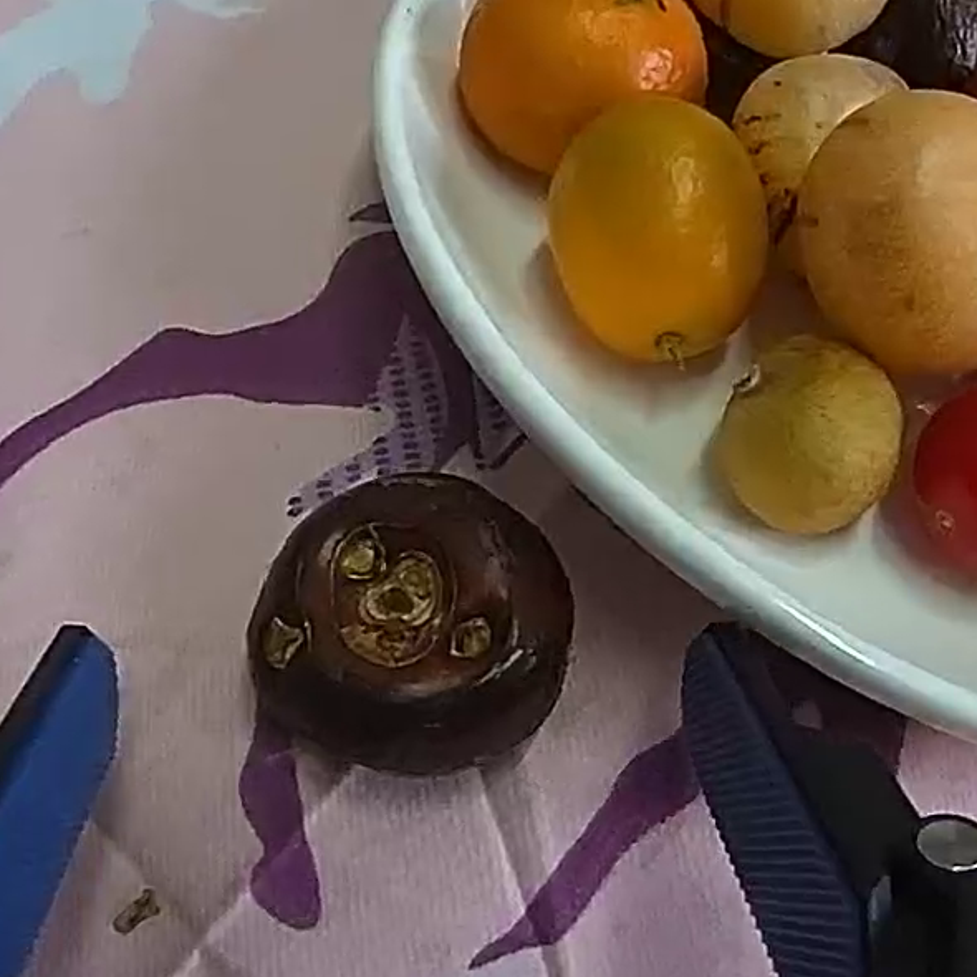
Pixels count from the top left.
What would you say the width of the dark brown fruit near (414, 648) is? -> The dark brown fruit near (414, 648): about 0.041 m.
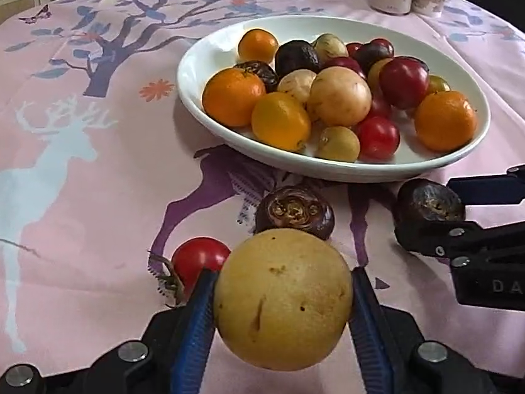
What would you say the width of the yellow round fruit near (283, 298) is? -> The yellow round fruit near (283, 298): about 0.039 m.
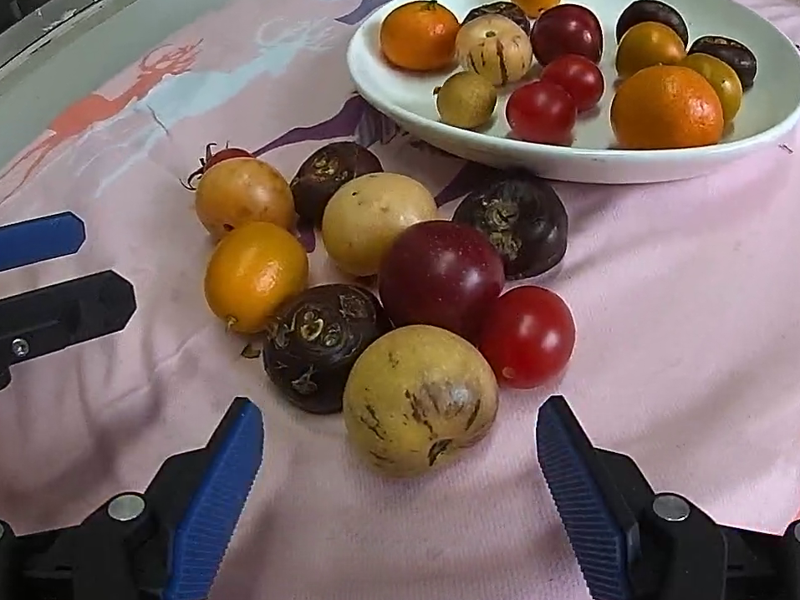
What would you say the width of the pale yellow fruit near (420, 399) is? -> The pale yellow fruit near (420, 399): about 0.040 m.
